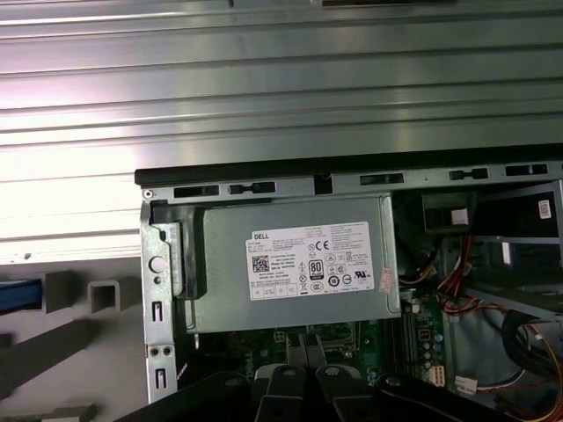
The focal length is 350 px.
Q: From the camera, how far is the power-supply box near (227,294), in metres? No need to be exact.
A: Around 0.21 metres.
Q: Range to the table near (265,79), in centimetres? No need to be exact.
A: Around 38 centimetres.
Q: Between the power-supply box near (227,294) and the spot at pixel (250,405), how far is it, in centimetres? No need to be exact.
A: Around 12 centimetres.
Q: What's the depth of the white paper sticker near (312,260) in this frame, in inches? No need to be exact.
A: Around 9 inches.
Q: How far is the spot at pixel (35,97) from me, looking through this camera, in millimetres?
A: Around 378 millimetres.
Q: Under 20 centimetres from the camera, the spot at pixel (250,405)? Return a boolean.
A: True
